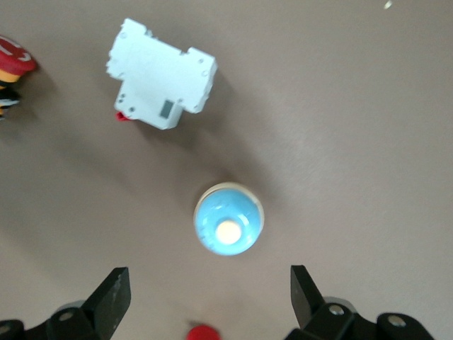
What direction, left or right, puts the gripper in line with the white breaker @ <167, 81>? Left.
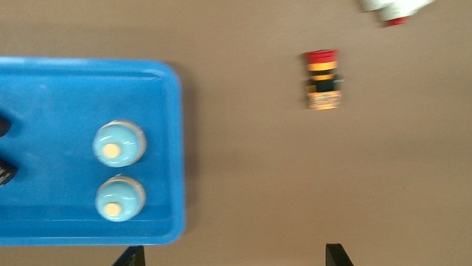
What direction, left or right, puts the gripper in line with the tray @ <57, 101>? Left.
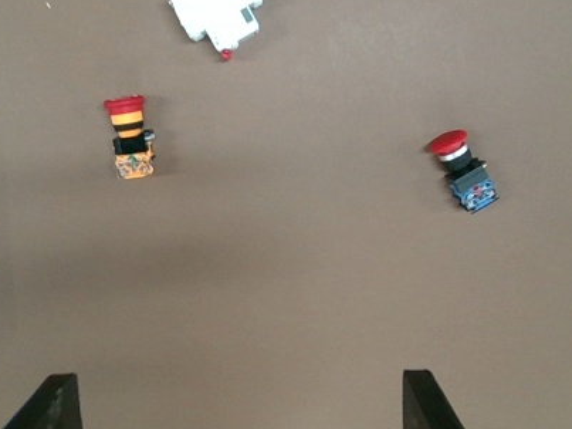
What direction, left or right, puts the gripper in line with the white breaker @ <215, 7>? Left.
